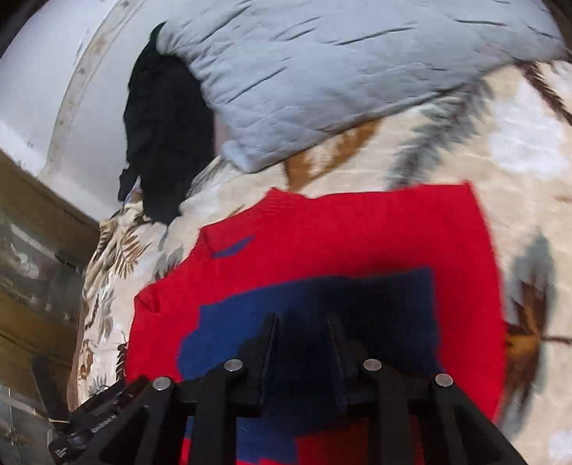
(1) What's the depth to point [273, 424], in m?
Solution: 0.116 m
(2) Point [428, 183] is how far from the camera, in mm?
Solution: 161 mm
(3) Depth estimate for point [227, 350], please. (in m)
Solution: 0.154 m
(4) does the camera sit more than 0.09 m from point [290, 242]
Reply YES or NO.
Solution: YES
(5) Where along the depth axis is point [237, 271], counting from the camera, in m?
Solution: 0.214 m
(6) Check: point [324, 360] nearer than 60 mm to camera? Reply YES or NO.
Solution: NO
